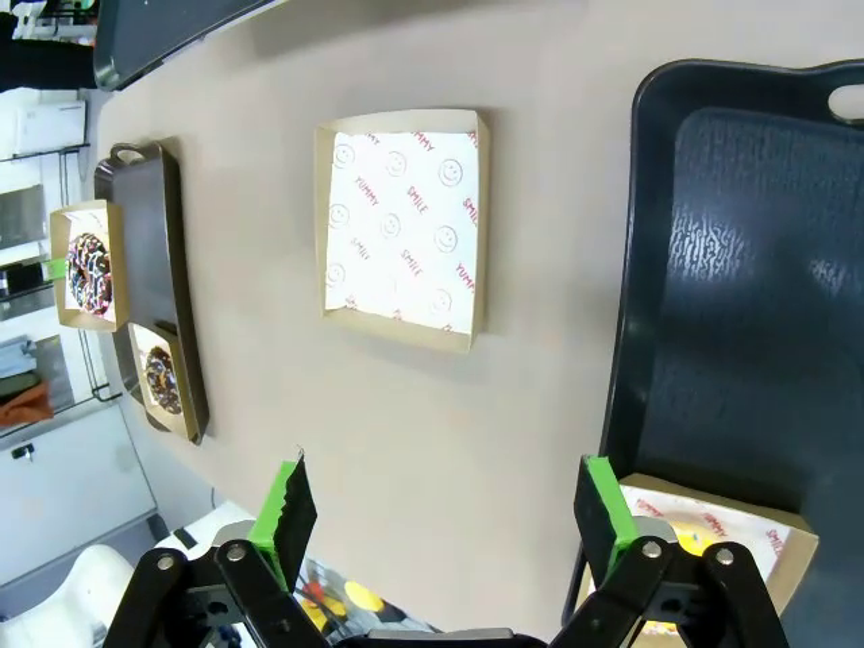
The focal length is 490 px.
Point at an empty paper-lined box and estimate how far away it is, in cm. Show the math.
Location: (407, 230)
Endpoints: (402, 111), (402, 340)
Size in the image = 340 - 111 = 229 px
True size ≈ 15.6 cm
Distance = focal length * true size / size in the image = 490 * 15.6 / 229 = 33.4 cm
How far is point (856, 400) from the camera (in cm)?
19.1
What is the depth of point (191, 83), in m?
0.440
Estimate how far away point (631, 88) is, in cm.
22.3
